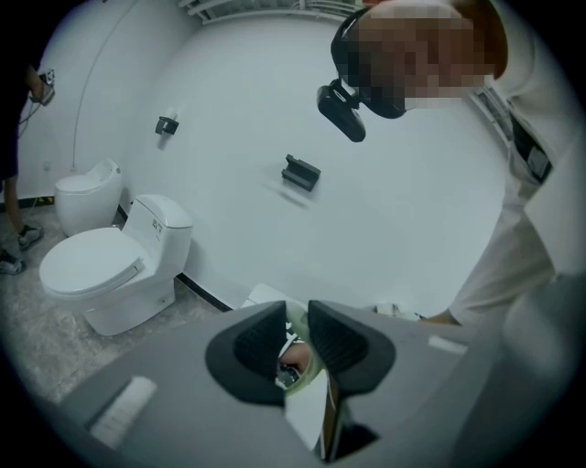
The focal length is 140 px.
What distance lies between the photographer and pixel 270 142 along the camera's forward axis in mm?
655

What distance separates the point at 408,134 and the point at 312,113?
560mm

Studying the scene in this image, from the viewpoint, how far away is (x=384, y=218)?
2.140ft

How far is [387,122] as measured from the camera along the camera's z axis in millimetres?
557

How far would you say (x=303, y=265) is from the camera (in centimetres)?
74.2

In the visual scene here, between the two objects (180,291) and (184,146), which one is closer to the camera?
(184,146)

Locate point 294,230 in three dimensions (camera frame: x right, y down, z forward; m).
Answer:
(-0.009, -0.010, 0.717)

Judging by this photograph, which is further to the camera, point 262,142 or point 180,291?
point 180,291

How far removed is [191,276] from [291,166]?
1024 millimetres

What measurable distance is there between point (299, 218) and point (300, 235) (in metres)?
0.09

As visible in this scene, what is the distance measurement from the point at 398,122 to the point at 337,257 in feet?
2.81

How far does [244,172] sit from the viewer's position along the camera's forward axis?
697 millimetres

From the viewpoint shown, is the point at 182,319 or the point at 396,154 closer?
the point at 396,154

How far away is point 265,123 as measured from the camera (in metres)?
0.64

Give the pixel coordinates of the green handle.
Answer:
(307, 373)

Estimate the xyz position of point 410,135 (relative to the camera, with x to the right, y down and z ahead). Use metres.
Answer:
(0.653, -0.555, 0.551)

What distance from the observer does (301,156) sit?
25.68 inches

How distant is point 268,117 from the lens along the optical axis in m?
0.63
